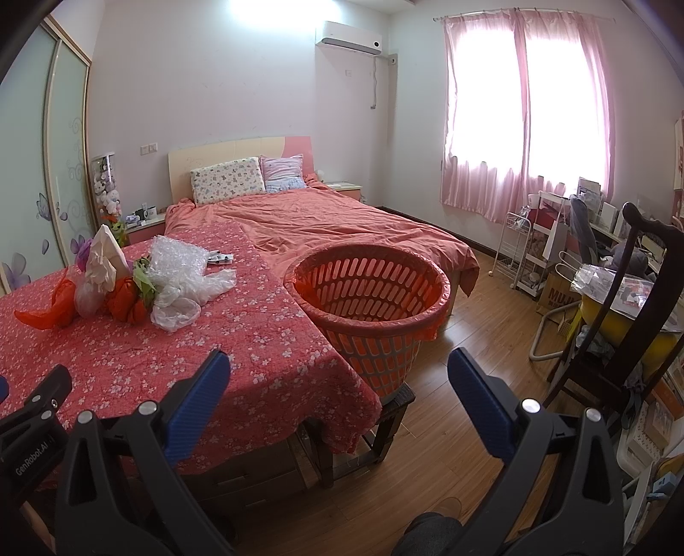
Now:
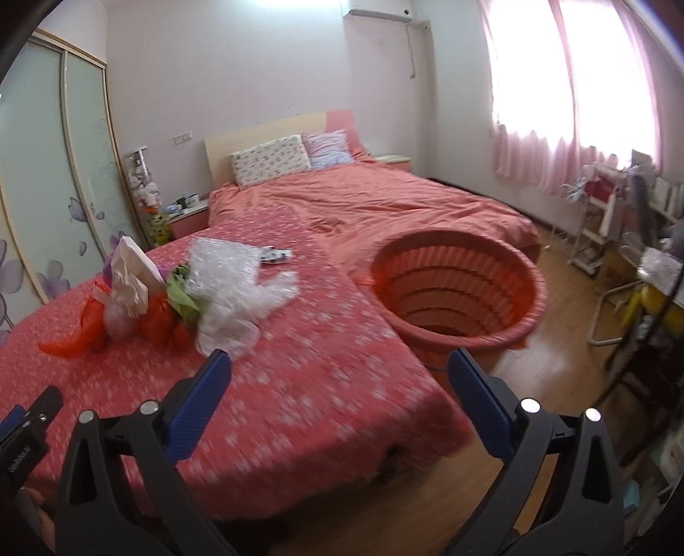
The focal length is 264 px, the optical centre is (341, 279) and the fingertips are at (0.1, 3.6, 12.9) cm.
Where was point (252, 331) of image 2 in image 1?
[196, 308]
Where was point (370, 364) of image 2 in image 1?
[283, 334]
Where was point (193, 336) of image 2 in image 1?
[149, 311]
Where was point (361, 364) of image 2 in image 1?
[277, 334]
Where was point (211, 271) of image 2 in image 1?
[168, 262]
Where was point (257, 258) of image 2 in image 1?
[205, 258]
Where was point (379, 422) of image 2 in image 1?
[284, 372]
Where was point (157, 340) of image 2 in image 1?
[120, 313]
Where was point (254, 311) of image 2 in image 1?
[198, 294]
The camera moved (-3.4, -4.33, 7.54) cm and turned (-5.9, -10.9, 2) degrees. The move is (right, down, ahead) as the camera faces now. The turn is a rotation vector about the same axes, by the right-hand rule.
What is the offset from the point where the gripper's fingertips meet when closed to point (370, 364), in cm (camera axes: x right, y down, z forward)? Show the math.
Match in image 1: (283, 334)
Lens distortion: small
Without the rotation = (283, 334) rotated by (5.9, 10.9, -2) degrees = (336, 306)
Disparity in y = 306 - 364 = -58 px
Pixels from centre = 306 - 279 = 27 px
Depth = (focal length * move down - pixels from centre * move ahead) / disparity = (264 * (-4.33) - 27 * 7.54) / (-58) = (-1143.12 - 203.58) / (-58) = -1346.7 / (-58) = 23.2 cm
Right of the camera ~ 2.7 cm
Down from the camera ~ 7.7 cm
From the fingertips = (right, down, depth) - fingertips = (2.7, 7.7, 23.2) - (0.1, 3.6, 12.9) = (2.6, 4.1, 10.3) cm
If I closed now, would that point be between the fingertips? no
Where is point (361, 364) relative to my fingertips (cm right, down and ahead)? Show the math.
Match in image 1: (277, 334)
Lens distortion: small
Without the rotation = (277, 334) rotated by (5.9, 10.9, -2) degrees = (330, 306)
Disparity in y = 306 - 364 = -58 px
Pixels from centre = 306 - 279 = 27 px
Depth = (focal length * move down - pixels from centre * move ahead) / disparity = (264 * (-4.33) - 27 * 7.54) / (-58) = (-1143.12 - 203.58) / (-58) = -1346.7 / (-58) = 23.2 cm
Right of the camera ~ 1.9 cm
Down from the camera ~ 7.7 cm
From the fingertips = (right, down, depth) - fingertips = (1.9, 7.7, 23.2) - (0.1, 3.6, 12.9) = (1.8, 4.1, 10.3) cm
If I closed now, would that point be between the fingertips? no
